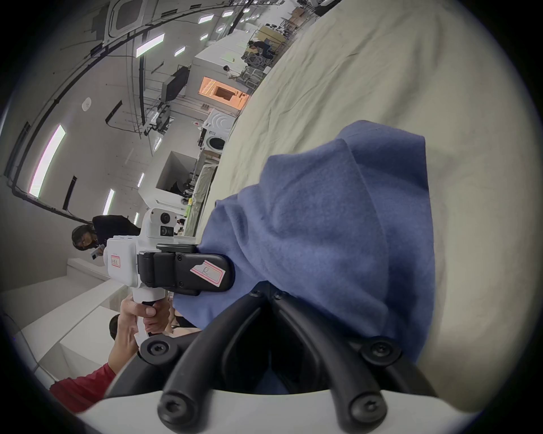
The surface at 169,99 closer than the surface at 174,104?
yep
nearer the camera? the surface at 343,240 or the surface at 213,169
the surface at 343,240
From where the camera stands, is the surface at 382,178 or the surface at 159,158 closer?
the surface at 382,178
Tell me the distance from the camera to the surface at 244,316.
0.2 feet
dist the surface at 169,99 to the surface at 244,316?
26.2 feet
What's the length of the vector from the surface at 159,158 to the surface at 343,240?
26.0 feet
